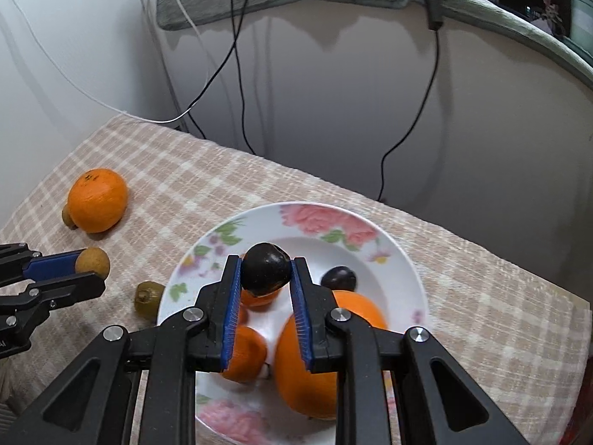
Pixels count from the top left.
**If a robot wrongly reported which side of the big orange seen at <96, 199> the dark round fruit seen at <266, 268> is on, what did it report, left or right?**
left

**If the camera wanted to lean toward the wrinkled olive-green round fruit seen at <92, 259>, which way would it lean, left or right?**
left

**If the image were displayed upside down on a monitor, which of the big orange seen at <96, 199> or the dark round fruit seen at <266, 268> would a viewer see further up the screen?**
the dark round fruit

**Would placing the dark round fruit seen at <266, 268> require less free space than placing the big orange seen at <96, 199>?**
yes

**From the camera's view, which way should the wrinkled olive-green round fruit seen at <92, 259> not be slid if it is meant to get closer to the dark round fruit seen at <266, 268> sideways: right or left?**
left

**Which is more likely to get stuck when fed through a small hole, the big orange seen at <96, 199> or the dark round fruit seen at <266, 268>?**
the big orange

